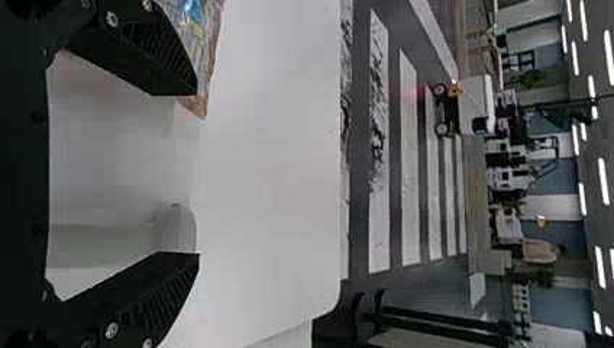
i need the depth for the spot at pixel column 598, row 152
[A] 851 centimetres
[B] 1710 centimetres
[A]
The bag at column 210, row 50: less than 20 centimetres from camera?
[A] No
[B] Yes
[A]
Taking depth into account, what's the distance between the bag at column 210, row 50 and the spot at pixel column 432, row 116?
[A] 436 centimetres
[B] 942 centimetres
[A]
the camera and the spot at pixel column 432, row 116 less than 240 centimetres apart?
[A] No
[B] Yes
[A]
For this image, determine the depth of the spot at pixel column 595, row 138.
[A] 1322 centimetres
[B] 856 centimetres
[C] 555 centimetres
[B]
